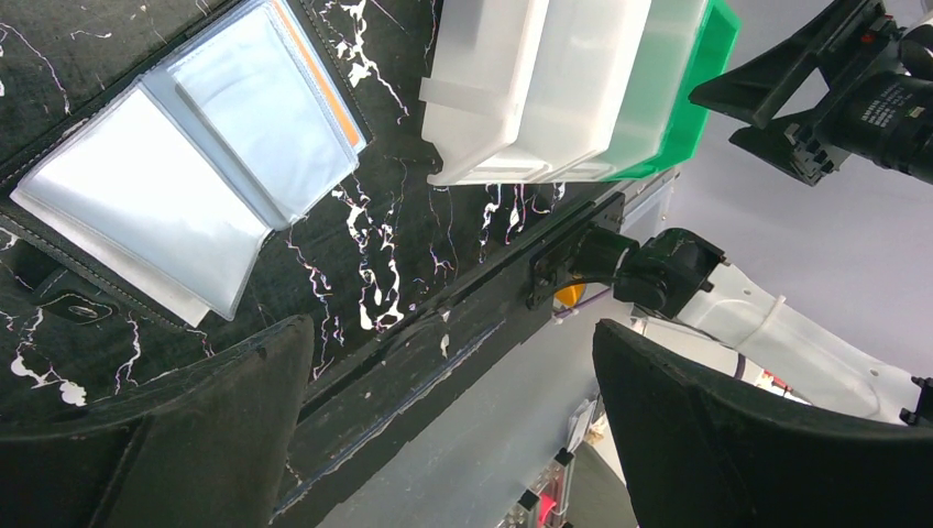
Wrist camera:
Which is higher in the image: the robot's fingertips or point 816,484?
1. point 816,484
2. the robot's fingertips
2. the robot's fingertips
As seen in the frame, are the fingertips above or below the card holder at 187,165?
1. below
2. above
1. below
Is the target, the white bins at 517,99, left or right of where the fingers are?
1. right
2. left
1. right
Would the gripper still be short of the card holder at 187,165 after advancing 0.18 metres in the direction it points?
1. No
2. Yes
1. No
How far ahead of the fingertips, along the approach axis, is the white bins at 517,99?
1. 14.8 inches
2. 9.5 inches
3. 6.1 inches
3. 6.1 inches
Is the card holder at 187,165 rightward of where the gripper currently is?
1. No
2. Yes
1. No
